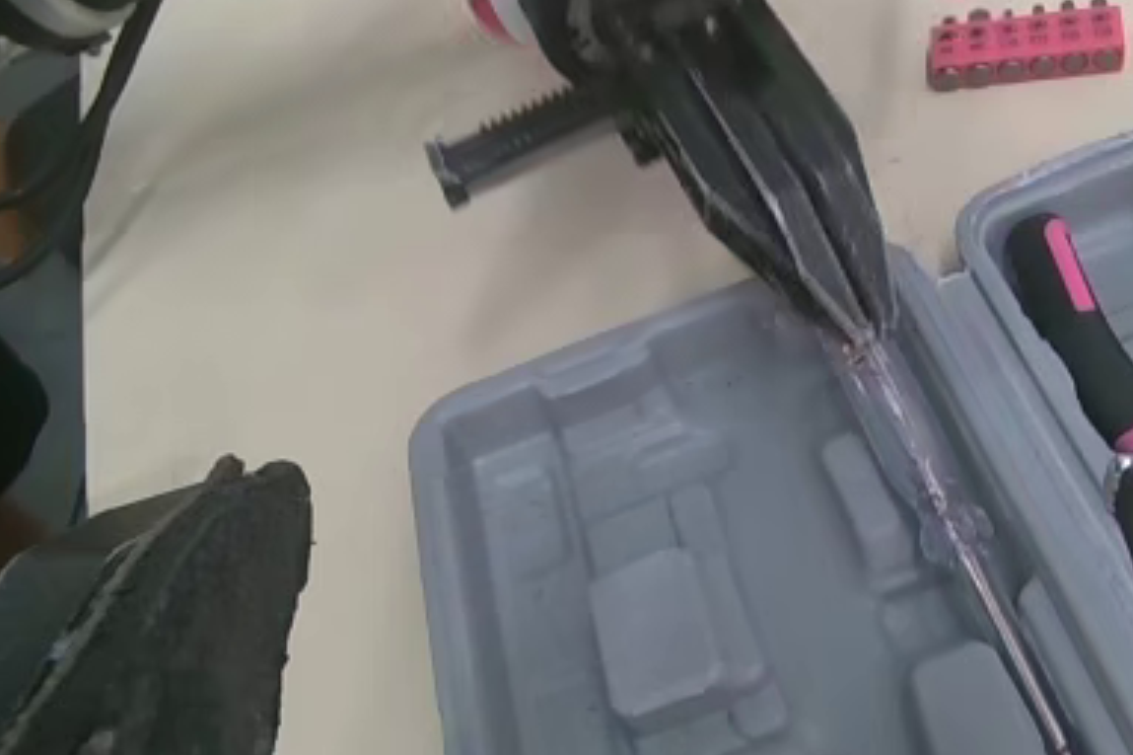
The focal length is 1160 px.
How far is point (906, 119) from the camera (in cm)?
30.3
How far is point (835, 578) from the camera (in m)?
0.213
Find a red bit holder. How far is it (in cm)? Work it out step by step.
Position in the image: (977, 51)
Opposite edges: (931, 53), (1122, 34)
Size in pixels = sqrt((1122 - 931)**2 + (53 - 34)**2) = 192 px
Actual size ~ 4.7 cm
Distance = focal length * actual size / size in pixels = 1160 * 4.7 / 192 = 28.4 cm
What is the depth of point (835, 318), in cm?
22.8
